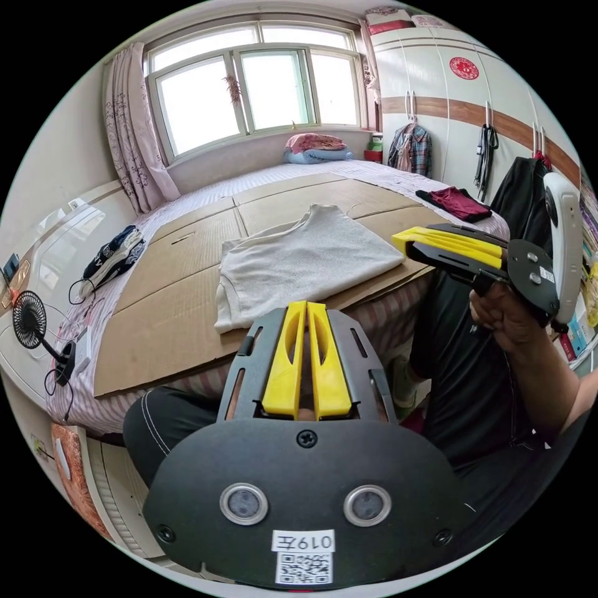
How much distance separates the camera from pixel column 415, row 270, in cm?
38.7cm
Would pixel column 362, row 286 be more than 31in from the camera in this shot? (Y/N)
N
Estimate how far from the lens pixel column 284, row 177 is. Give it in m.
1.308m
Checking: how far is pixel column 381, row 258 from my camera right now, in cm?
39.6cm
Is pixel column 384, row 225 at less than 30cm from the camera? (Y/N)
N
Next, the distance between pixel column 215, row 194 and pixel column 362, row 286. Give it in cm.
164.3cm
